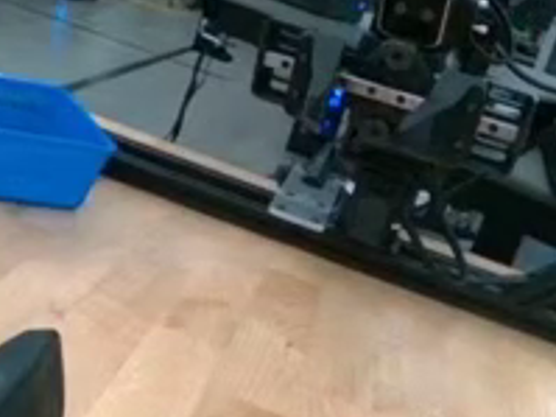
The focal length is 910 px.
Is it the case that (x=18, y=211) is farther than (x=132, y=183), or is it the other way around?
(x=132, y=183)

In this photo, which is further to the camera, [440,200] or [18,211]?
[440,200]

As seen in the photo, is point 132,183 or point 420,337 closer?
point 420,337

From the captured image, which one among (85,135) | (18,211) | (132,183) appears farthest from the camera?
(132,183)

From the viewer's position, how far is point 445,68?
23.32 inches

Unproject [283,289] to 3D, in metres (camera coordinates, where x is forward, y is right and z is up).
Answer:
(0.662, 0.003, -0.059)

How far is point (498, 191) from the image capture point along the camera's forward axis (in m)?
1.016

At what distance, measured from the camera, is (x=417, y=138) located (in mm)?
571

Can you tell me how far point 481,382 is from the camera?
626 mm

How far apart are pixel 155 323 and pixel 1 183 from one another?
177 millimetres

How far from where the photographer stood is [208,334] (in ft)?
1.832

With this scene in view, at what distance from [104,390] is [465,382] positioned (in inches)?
10.55

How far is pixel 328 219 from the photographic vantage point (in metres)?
0.786

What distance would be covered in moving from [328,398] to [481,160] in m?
0.184

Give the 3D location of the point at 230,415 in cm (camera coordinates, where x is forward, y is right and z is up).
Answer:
(47.8, -2.5, -10.9)

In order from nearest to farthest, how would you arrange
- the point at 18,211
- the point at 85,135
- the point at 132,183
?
1. the point at 18,211
2. the point at 85,135
3. the point at 132,183

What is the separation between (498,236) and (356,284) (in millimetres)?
389

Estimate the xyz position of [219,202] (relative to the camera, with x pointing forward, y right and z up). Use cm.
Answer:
(77.3, -5.1, 0.5)

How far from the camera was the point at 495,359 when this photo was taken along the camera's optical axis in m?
0.672

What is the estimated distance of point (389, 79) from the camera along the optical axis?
594 millimetres

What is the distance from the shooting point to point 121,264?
2.005 ft

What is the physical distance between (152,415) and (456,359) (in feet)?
0.893

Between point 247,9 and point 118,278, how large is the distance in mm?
714
